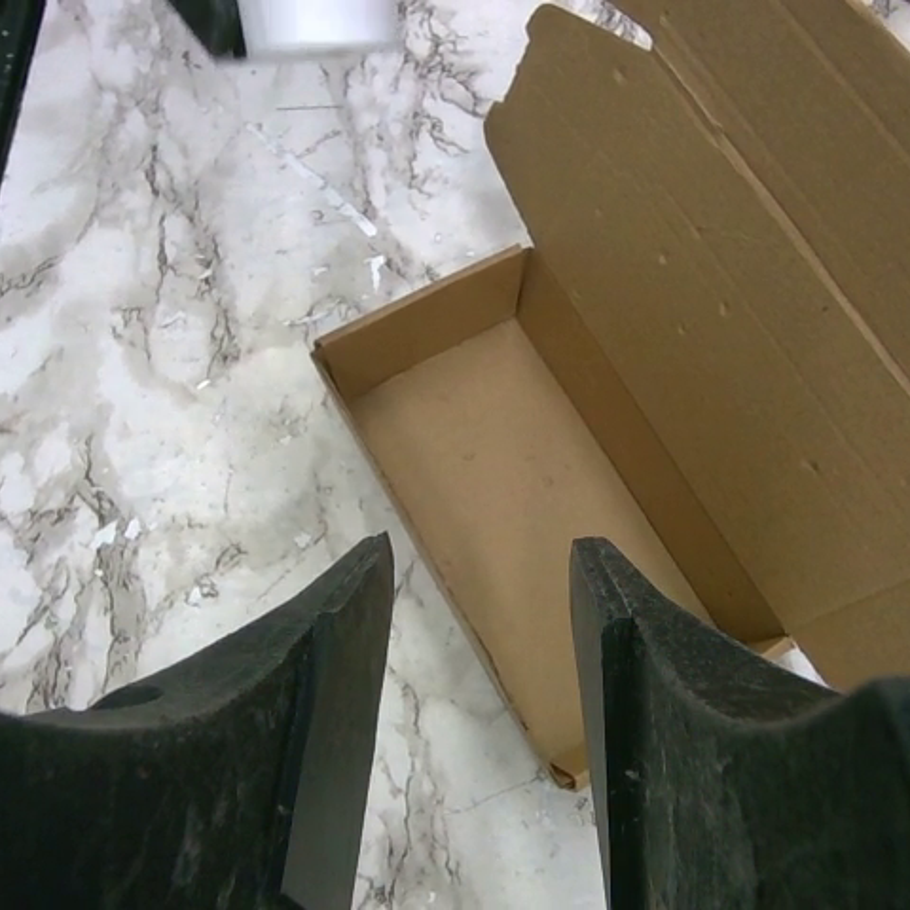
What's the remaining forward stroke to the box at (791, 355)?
~3.1 inches.
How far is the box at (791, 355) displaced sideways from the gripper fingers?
3.5 inches to the right.
